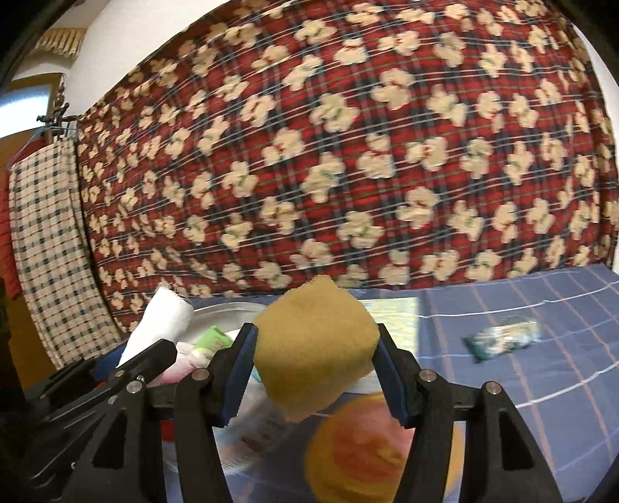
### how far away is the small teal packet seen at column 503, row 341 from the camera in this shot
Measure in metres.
Approx. 0.202 metres.

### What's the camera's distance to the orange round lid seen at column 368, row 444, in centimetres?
Approx. 12.6 centimetres.

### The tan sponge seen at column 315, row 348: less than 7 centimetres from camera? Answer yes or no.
No.

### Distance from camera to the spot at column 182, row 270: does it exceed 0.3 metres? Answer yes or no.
Yes.

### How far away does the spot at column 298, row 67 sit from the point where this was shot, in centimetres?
Approx. 31.7 centimetres.

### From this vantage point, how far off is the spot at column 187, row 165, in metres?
Approx. 0.426 metres.

